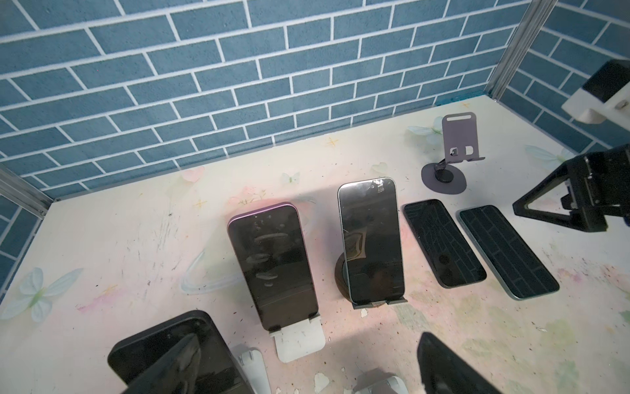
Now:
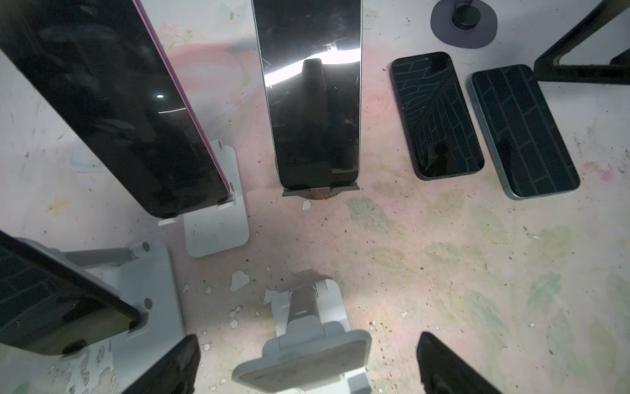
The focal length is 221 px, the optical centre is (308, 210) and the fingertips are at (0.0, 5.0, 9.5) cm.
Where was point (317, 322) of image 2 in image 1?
out of view
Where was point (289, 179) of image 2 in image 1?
[358, 296]
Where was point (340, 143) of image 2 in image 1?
[391, 272]
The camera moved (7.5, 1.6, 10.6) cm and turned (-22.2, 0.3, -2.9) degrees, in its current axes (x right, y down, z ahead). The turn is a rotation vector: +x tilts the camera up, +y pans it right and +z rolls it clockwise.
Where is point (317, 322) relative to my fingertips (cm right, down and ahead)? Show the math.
In image 1: out of view, so can't triangulate
Depth by eye ≈ 12.7 cm
Right of the camera ≈ 0.5 cm
Down from the camera ≈ 6.0 cm
Offset = (right, down, depth) - fingertips = (0.5, 6.0, 12.7) - (0.0, 5.0, 9.5) = (0.5, 1.0, 3.2) cm
Would the fingertips close on that exact spot? no
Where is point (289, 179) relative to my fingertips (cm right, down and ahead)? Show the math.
In image 1: (358, 296)
Lens distortion: small
Without the rotation = (358, 296) rotated by (22.2, -0.3, 2.9) degrees = (351, 209)
Shift in x = 351 - 289 = 62 px
Pixels from centre = 351 - 308 = 43 px
Depth = (focal length × move right - pixels from centre × move ahead) / shift = (221 × 7.5 - 43 × 10.6) / 62 = (1657.5 - 455.8) / 62 = 1201.7 / 62 = 19.4 cm
Right of the camera = (x - centre x) × depth / focal length = (289 - 308) × 19.4 / 221 = -1.7 cm
Down from the camera = (y - centre y) × depth / focal length = (179 - 210) × 19.4 / 221 = -2.7 cm
Offset = (right, down, depth) - fingertips = (-1.7, -2.7, 19.4) - (0.0, 5.0, 9.5) = (-1.7, -7.7, 9.9) cm
Would the fingertips close on that exact spot? no
